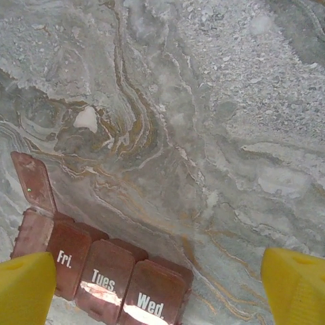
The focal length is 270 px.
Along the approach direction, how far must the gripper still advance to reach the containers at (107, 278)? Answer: Something like 3.1 cm.
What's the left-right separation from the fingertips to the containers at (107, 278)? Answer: 2.6 cm left, approximately.
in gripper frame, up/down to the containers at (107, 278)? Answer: It's 4.4 cm down.
